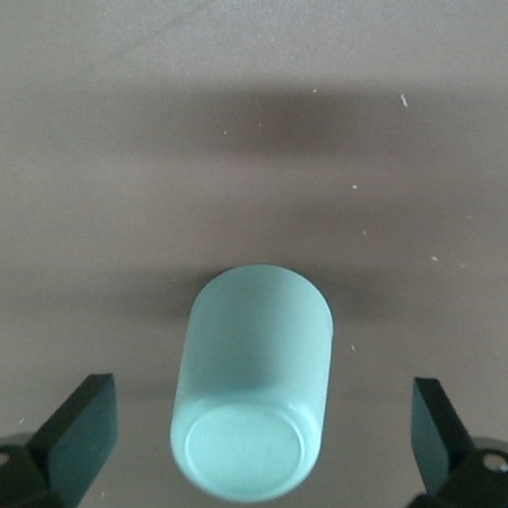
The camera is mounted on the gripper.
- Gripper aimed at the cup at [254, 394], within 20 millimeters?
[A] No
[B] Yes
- B
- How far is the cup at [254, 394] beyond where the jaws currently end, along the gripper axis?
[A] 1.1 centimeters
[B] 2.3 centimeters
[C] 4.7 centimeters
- A
